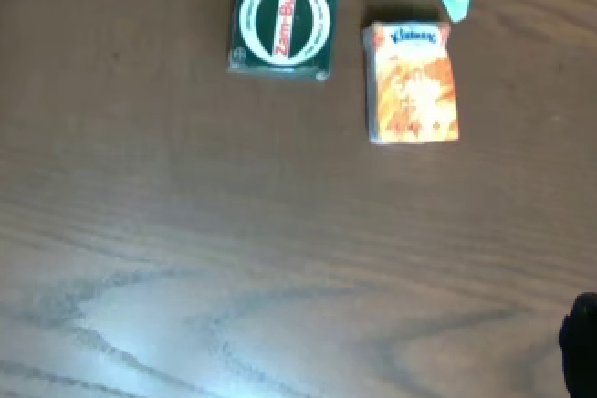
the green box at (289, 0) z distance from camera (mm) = 362
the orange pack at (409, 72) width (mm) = 51
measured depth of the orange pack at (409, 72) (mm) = 357
